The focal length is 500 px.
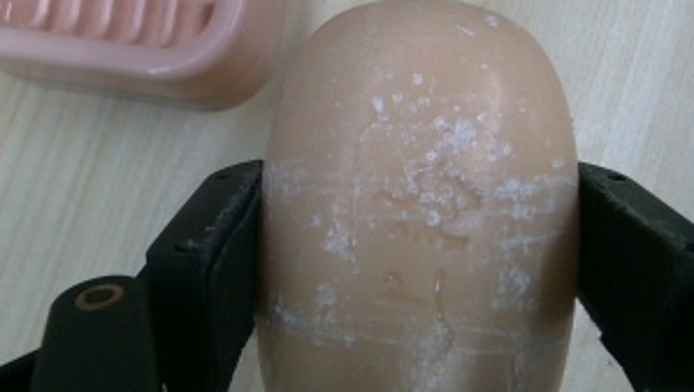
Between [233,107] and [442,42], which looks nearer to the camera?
[442,42]

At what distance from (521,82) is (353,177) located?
3.0 centimetres

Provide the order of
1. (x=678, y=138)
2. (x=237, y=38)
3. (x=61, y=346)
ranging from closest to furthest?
(x=61, y=346) < (x=237, y=38) < (x=678, y=138)

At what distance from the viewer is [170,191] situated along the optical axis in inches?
5.87

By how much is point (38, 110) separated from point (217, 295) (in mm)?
116

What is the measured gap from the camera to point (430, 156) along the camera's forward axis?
0.236ft

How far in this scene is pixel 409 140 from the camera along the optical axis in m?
0.072

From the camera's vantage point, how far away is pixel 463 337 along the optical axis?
7.3 cm

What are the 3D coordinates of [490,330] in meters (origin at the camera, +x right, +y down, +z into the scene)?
(0.021, 0.020, 0.074)

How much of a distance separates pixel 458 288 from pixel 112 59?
0.316ft

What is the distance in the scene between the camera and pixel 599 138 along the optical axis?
0.144 meters

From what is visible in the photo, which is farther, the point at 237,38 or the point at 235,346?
the point at 237,38

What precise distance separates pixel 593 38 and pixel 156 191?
0.137 m

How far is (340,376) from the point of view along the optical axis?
75 mm

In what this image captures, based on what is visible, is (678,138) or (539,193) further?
(678,138)

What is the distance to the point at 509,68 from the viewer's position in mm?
75

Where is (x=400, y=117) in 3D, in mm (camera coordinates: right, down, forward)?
(8, -12, 73)

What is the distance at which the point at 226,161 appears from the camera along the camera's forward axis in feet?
0.487

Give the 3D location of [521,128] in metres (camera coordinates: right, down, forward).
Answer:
(0.026, -0.010, 0.074)

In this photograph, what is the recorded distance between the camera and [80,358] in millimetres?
57

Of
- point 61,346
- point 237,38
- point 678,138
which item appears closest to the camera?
point 61,346

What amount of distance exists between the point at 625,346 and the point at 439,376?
0.029 m

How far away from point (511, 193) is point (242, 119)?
0.314 feet
